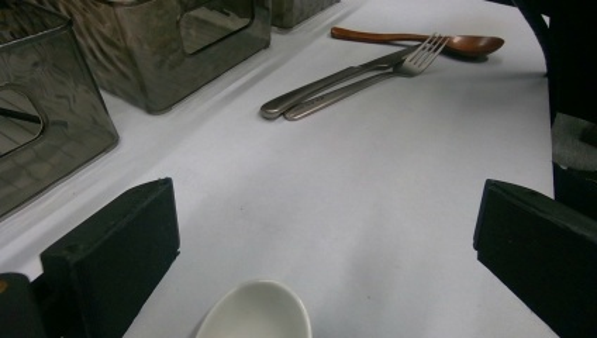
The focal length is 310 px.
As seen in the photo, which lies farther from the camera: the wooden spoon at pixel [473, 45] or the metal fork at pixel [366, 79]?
The wooden spoon.
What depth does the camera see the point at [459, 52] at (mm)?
320 millimeters.
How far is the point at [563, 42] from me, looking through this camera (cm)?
28.0 centimeters.
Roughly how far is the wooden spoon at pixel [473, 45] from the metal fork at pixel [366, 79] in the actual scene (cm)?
14.0 centimeters.
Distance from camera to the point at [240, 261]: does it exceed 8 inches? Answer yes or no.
No.
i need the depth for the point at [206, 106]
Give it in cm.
23.1 centimeters.
